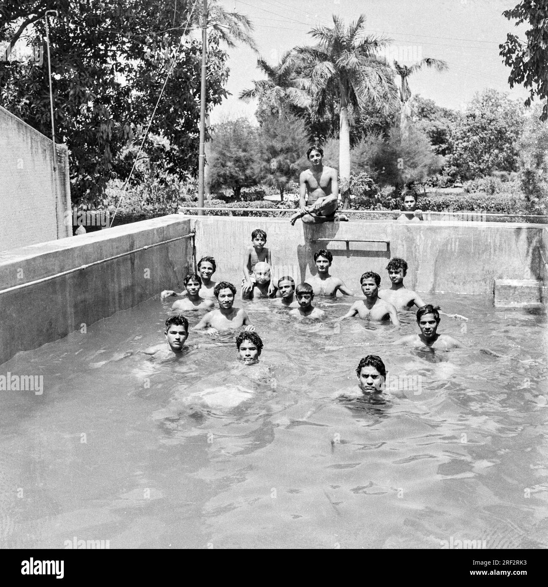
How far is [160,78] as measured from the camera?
2147 centimetres

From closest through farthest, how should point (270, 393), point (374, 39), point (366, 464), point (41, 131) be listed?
1. point (366, 464)
2. point (270, 393)
3. point (41, 131)
4. point (374, 39)

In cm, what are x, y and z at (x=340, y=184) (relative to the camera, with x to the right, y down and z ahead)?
(319, -520, 3591)

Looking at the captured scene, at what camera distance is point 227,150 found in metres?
41.6

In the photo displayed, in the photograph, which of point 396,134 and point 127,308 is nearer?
point 127,308

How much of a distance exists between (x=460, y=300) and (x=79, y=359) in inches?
232

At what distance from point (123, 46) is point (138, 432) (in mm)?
17442

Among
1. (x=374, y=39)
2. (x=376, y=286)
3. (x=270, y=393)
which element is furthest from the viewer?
(x=374, y=39)

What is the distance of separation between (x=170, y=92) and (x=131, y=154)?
7.08ft

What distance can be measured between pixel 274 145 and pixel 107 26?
817 inches

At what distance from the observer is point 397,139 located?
4181cm

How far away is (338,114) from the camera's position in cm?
4112

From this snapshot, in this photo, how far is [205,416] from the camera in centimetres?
644

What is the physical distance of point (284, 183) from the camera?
4231 centimetres

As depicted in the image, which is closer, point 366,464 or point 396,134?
point 366,464

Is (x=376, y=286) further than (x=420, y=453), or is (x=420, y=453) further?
(x=376, y=286)

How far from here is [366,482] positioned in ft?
17.1

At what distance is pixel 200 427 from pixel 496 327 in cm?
502

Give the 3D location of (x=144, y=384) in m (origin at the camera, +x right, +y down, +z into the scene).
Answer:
(-1.25, 0.88, 7.27)

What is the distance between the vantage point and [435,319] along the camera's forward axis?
313 inches

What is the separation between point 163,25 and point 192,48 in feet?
3.32

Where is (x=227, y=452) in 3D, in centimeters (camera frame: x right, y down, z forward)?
(-36, 121, 572)

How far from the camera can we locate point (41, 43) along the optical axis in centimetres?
1997
